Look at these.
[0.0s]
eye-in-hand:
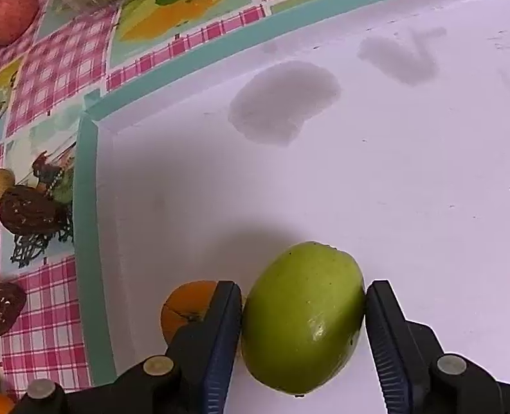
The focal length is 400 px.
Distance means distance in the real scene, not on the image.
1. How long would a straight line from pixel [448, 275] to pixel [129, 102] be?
~194 millimetres
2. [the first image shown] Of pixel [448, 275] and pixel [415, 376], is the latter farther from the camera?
no
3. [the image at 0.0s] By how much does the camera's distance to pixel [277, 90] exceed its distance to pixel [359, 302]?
~89 millimetres
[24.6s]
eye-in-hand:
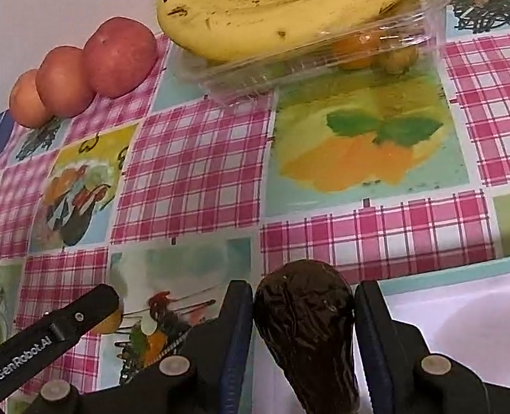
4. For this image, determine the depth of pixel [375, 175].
~204 millimetres
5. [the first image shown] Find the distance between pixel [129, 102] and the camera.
~221 millimetres
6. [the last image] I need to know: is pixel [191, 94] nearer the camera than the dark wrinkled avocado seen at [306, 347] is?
no
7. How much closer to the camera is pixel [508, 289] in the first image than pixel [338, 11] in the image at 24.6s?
64 millimetres
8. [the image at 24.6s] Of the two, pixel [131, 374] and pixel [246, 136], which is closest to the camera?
pixel [131, 374]
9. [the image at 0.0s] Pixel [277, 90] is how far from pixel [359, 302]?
~130 millimetres
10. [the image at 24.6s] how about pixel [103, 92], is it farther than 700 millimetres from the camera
no
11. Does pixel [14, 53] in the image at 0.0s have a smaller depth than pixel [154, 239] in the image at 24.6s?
no
